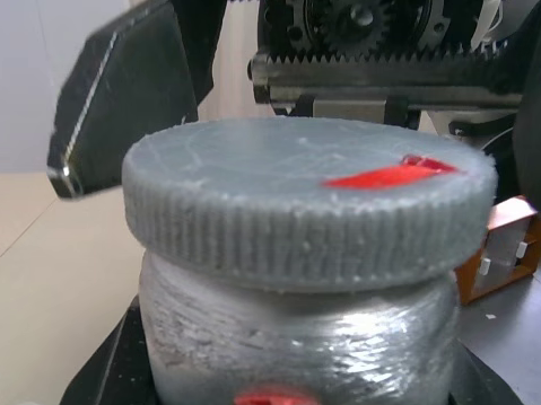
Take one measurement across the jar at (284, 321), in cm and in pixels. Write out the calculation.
Real size ≈ 4.2 cm
Edges: (143, 318), (454, 325)
Size in the image = √((454 − 143)² + (325 − 318)²) = 311 px
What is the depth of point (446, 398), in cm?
6.3
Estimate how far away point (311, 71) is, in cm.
10.7
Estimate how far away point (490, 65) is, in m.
0.093
